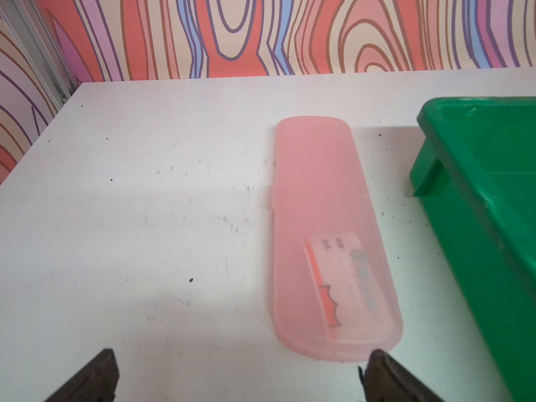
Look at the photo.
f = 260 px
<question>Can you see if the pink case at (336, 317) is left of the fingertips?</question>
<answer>Nope.</answer>
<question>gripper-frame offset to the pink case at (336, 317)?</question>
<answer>Right 0.056 meters, down 0.027 meters and forward 0.047 meters.</answer>
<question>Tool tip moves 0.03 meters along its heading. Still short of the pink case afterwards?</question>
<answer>Yep.</answer>
